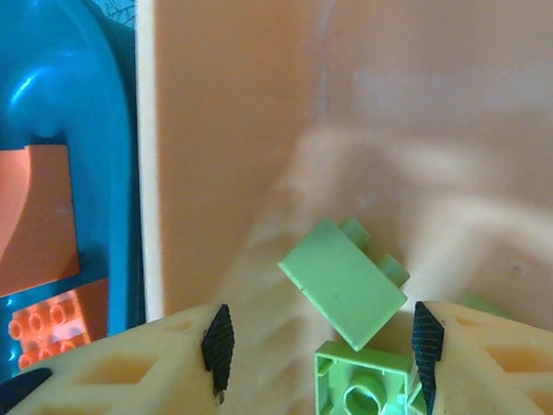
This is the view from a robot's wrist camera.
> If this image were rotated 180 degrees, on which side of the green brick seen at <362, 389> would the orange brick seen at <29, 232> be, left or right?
right
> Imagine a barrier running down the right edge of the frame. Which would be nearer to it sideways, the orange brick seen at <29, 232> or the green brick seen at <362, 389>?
the green brick
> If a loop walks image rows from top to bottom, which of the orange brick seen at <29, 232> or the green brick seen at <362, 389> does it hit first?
the orange brick
